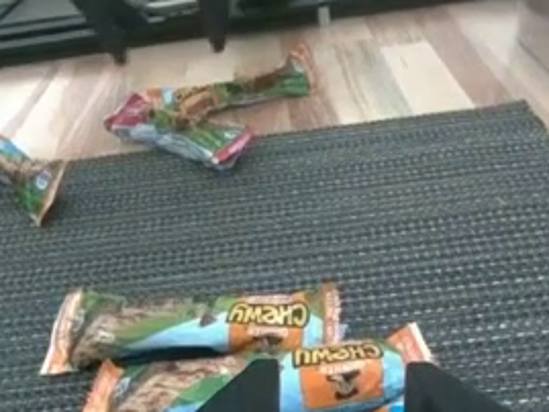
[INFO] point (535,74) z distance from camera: 519mm.
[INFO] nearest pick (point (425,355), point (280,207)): Point (425,355).
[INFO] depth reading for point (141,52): 707mm.
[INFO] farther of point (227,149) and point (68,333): Point (227,149).
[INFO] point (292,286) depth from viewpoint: 327mm.
